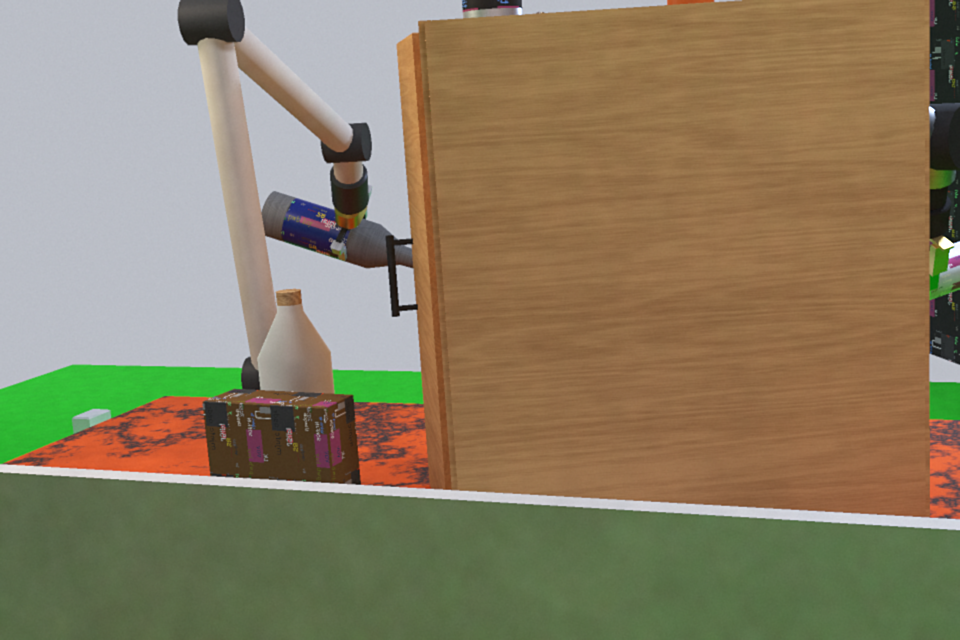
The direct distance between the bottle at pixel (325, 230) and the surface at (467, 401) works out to 2.7 feet.
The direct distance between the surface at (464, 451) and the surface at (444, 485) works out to 0.8 feet.
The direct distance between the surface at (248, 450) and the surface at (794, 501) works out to 1.9 feet.
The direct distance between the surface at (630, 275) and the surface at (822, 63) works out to 0.9 feet.
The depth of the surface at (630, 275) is 4.0 feet.
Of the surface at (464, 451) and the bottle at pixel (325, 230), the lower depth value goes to the surface at (464, 451).
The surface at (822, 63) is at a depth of 4.0 feet.
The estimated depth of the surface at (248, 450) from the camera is 4.5 feet.
